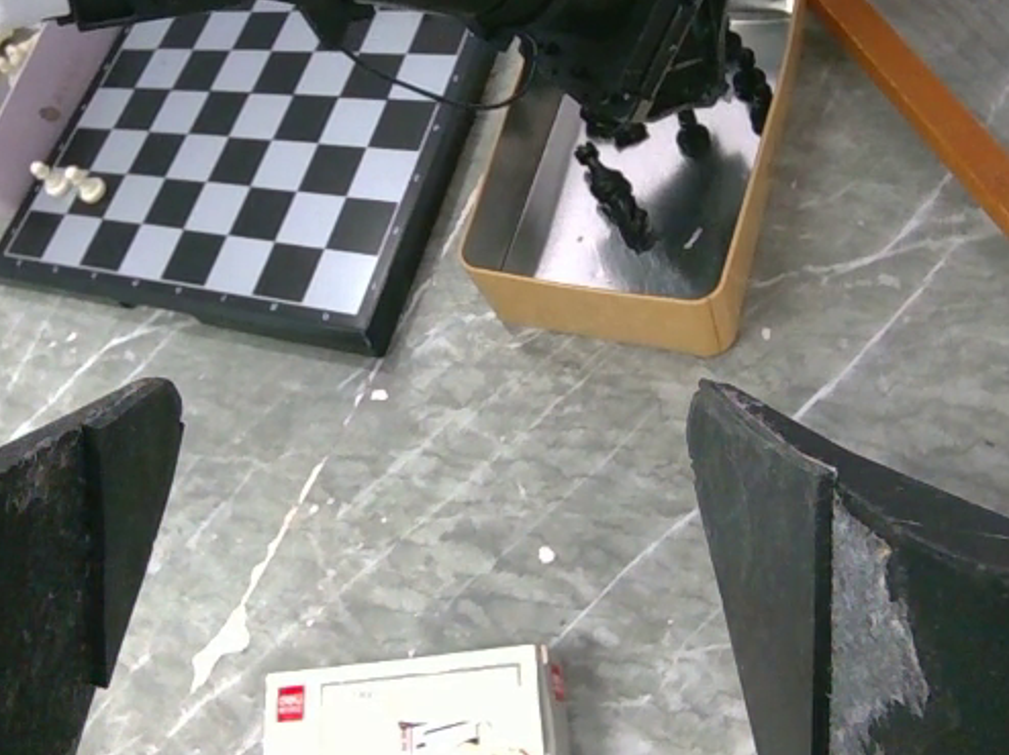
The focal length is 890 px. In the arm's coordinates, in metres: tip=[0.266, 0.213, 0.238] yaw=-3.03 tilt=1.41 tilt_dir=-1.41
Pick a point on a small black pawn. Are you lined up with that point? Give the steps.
Small black pawn: at (687, 139)
Going straight down, the gripper lands at: (643, 633)
Error right in the picture ≈ 0.045 m
Error up in the picture ≈ 0.221 m
Picture right, in the arm's axes = (cos(yaw), sin(yaw)) = (cos(-3.03), sin(-3.03)) = (-0.994, -0.111)
Picture up, in the arm's axes = (-sin(yaw), cos(yaw)) = (0.111, -0.994)
Move = error right · picture right + error up · picture up = 0.045 · (-0.994, -0.111) + 0.221 · (0.111, -0.994) = (-0.020, -0.225) m
Goal = tip + move = (0.266, 0.213) + (-0.020, -0.225) = (0.246, -0.012) m
Distance to move = √((-0.020)² + (-0.225)²) = 0.226 m
Lined up (within 0.02 m)? 0.226 ≥ 0.02, so no
